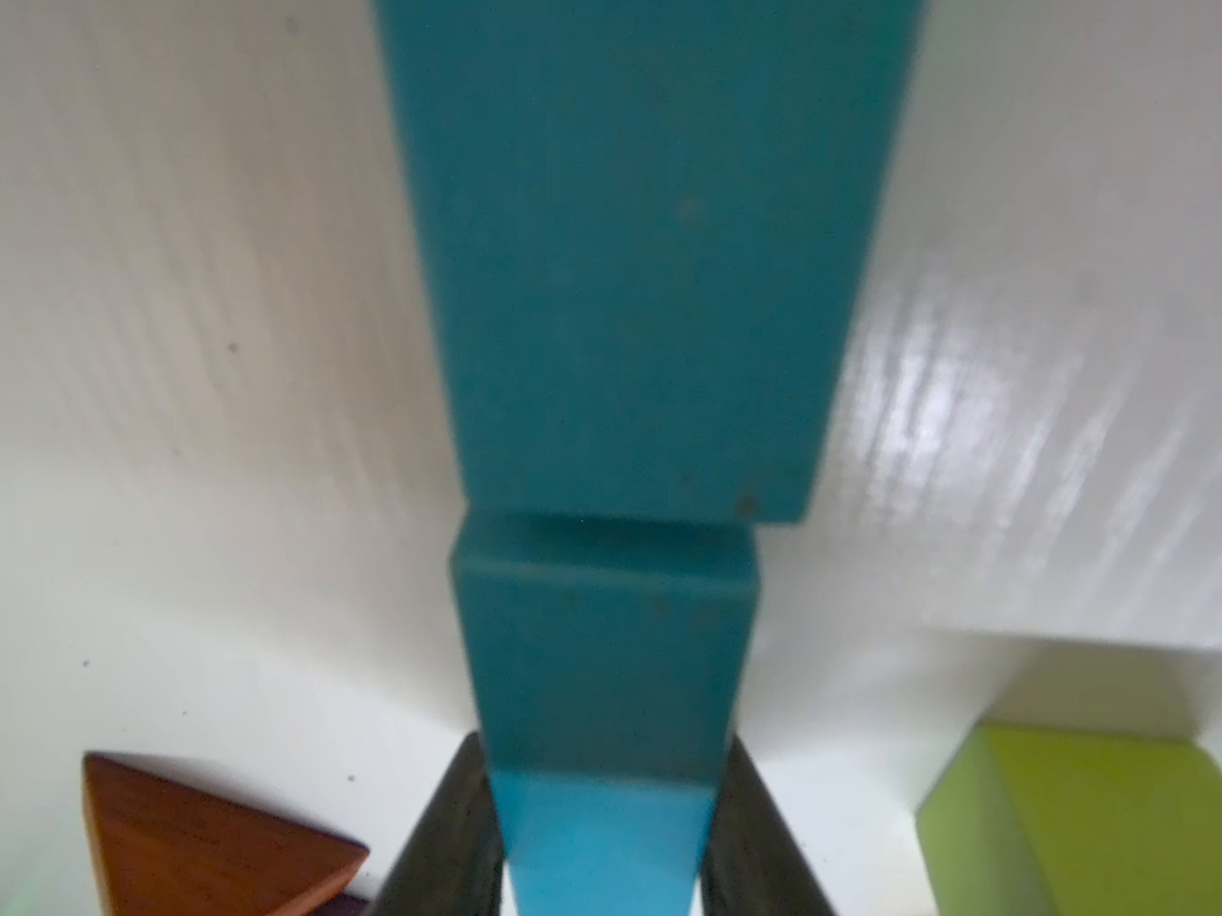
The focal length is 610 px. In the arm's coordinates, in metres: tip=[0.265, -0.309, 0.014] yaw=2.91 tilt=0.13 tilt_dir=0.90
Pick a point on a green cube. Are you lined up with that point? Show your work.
Green cube: pixel (1125, 850)
Spot straight below the gripper: (603, 764)
Gap right in the picture ≈ 0.065 m
Gap up in the picture ≈ 0.012 m (measured in the arm's xy plane; from this camera angle, the point appears below the landing spot)
Picture right, in the arm's axes = (cos(yaw), sin(yaw)) = (cos(2.91), sin(2.91)) = (-0.973, 0.230)
Picture up, in the arm's axes = (-sin(yaw), cos(yaw)) = (-0.230, -0.973)
Move = gap right × picture right + gap up × picture up = 0.065 × (-0.973, 0.230) + 0.012 × (-0.230, -0.973) = (-0.066, 0.003) m
Goal = tip + move = (0.265, -0.309) + (-0.066, 0.003) = (0.199, -0.306) m
Distance to move = √((-0.066)² + 0.003²) = 0.066 m
Lined up (within 0.02 m)? 0.066 ≥ 0.02, so no
